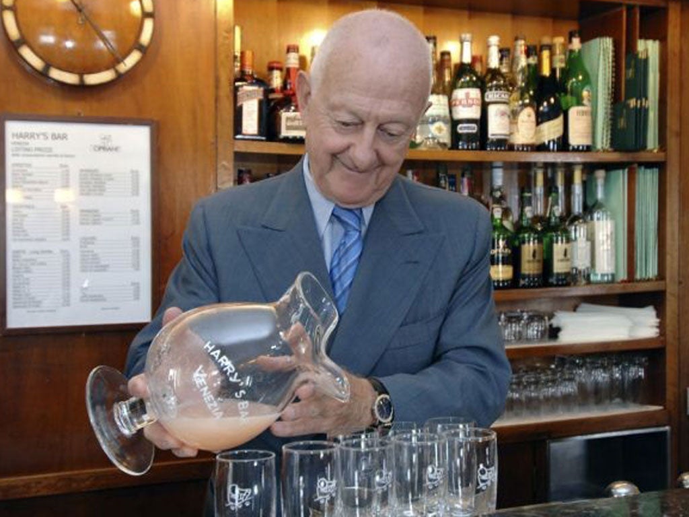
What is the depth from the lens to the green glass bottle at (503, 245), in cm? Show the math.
Edge pixels: (500, 204), (500, 289)
Physical span across the line of sight ≈ 29.7 cm
Apparent span = 289 − 204 = 85 px
Focal length ≈ 870 px
Depth = focal length × physical span / apparent span = 870 × 29.7 / 85 = 304.0 cm
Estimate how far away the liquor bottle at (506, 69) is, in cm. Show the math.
Edge pixels: (507, 47), (509, 86)
Physical span across the line of sight ≈ 13.9 cm
Apparent span = √((509 − 507)² + (86 − 47)²) = 39 px
Depth = focal length × physical span / apparent span = 870 × 13.9 / 39 = 310.1 cm
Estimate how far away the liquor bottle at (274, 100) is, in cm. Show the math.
Edge pixels: (275, 61), (275, 140)
Physical span across the line of sight ≈ 25.2 cm
Apparent span = 140 − 61 = 79 px
Depth = focal length × physical span / apparent span = 870 × 25.2 / 79 = 277.5 cm
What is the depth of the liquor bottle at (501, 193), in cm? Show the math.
Edge pixels: (495, 162), (507, 229)
Physical span across the line of sight ≈ 24.5 cm
Apparent span = √((507 − 495)² + (229 − 162)²) = 68 px
Depth = focal length × physical span / apparent span = 870 × 24.5 / 68 = 313.5 cm
